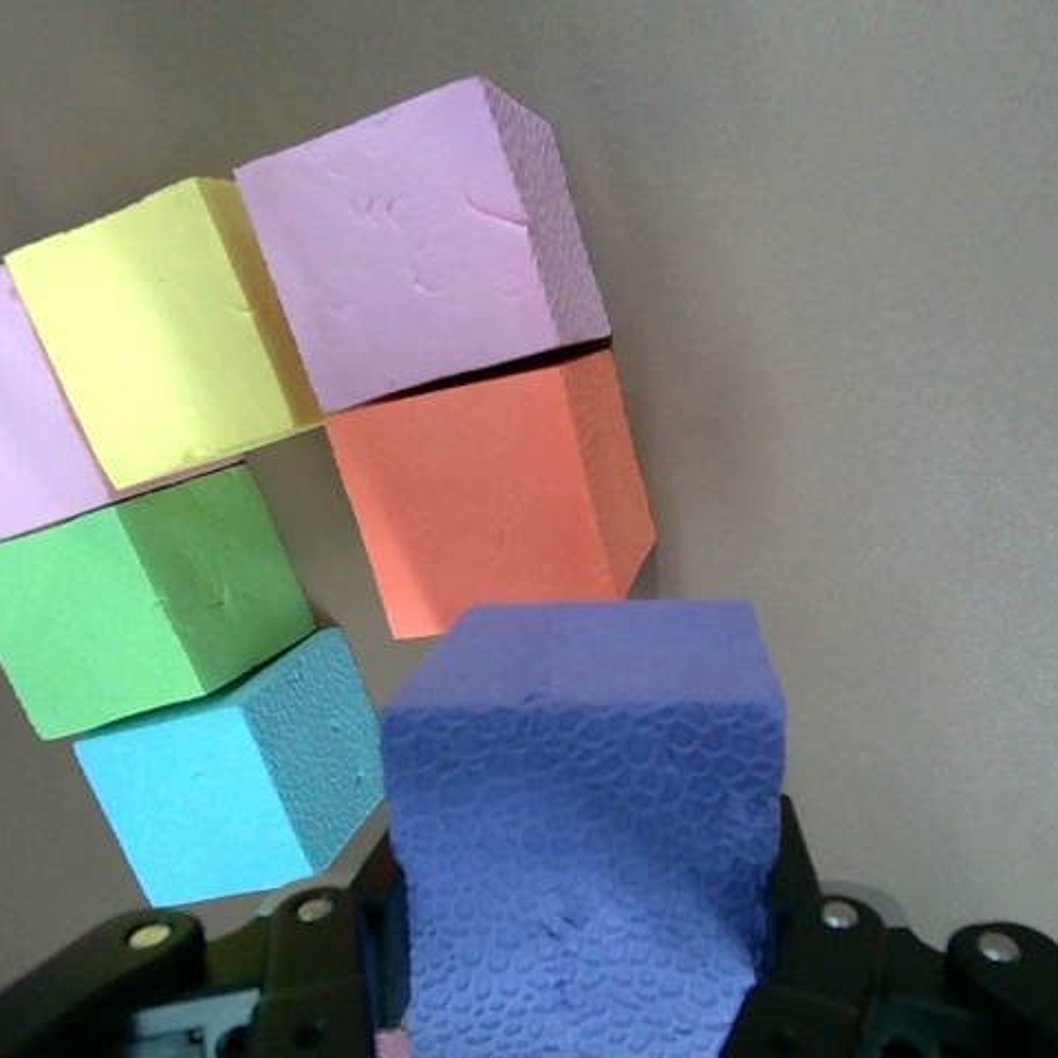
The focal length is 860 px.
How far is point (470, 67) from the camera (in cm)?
23.4
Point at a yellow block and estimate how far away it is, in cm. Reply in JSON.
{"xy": [153, 331], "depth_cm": 20.7}
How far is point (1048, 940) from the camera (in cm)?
10.7
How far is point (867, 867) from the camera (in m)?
0.280
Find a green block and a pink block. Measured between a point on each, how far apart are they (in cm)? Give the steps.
Green block: at (131, 598), depth: about 23.0 cm
Pink block: at (417, 245), depth: about 19.1 cm
Gap in the image plane: about 12.1 cm
Depth gap = 23.0 - 19.1 = 3.9 cm
Straight-line distance = sqrt(gap in the image plane^2 + depth gap^2) = sqrt(12.1^2 + 3.9^2) = 12.7 cm
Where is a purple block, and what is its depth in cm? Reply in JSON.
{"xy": [585, 847], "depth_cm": 12.5}
